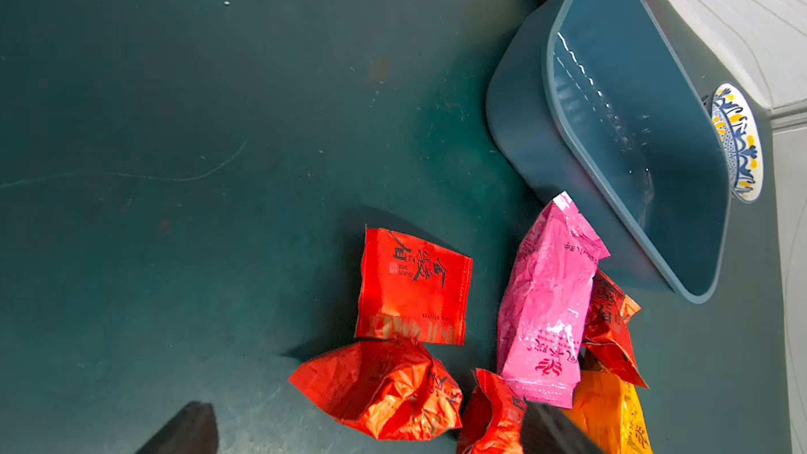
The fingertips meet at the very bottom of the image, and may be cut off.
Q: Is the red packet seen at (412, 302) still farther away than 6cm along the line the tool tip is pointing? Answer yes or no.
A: yes
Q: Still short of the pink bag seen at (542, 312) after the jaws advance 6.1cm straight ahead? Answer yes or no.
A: yes
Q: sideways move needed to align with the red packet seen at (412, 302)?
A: right 2.2cm
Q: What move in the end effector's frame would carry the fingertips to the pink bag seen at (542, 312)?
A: right 10.8cm, down 7.5cm and forward 12.9cm
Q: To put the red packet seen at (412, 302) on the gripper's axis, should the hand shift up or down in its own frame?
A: down
